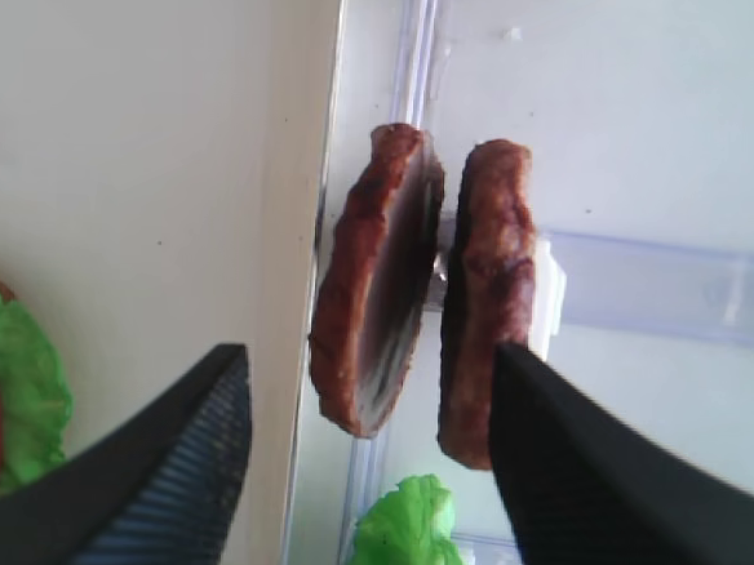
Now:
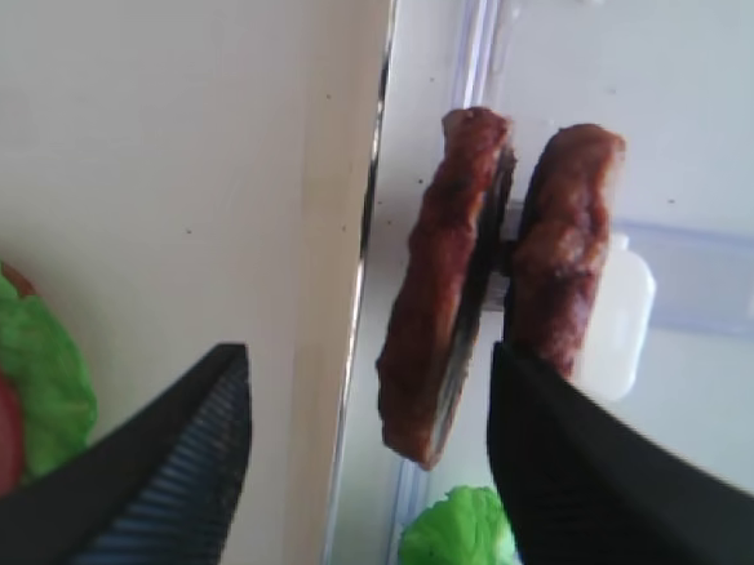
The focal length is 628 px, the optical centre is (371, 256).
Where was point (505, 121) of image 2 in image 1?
[419, 133]
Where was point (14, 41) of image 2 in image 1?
[5, 74]
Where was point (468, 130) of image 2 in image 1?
[387, 140]
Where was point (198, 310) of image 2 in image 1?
[167, 315]
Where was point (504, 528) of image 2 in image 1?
[441, 504]
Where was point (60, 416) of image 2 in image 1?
[37, 413]
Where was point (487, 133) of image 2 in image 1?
[402, 142]
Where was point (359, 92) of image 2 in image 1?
[311, 116]
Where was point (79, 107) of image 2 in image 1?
[61, 132]
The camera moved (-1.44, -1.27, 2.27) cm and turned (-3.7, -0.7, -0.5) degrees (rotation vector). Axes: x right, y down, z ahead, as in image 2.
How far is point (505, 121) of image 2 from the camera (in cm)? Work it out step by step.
Same point in image 1: (419, 133)
Lens distortion: small
Corrected for the turn = (419, 133) rotated by (3.7, 0.7, 0.5) degrees = (429, 91)
Disparity in x = 429 - 505 = -76 px
Pixels from centre = 429 - 371 = 58 px
Depth = (focal length × move right - pixels from centre × move ahead) / disparity = (628 × (-1.44) - 58 × 2.27) / (-76) = (-904.32 - 131.66) / (-76) = -1035.98 / (-76) = 13.6 cm
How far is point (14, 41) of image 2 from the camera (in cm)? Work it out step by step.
Same point in image 1: (5, 74)
Lens distortion: small
Corrected for the turn = (5, 74) rotated by (3.7, 0.7, 0.5) degrees = (9, 27)
Disparity in y = 27 - 41 = -14 px
Pixels from centre = 27 - 256 = -229 px
Depth = (focal length × move down - pixels from centre × move ahead) / disparity = (628 × (-1.27) - (-229) × 2.27) / (-14) = (-797.56 - (-519.83)) / (-14) = -277.73 / (-14) = 19.8 cm
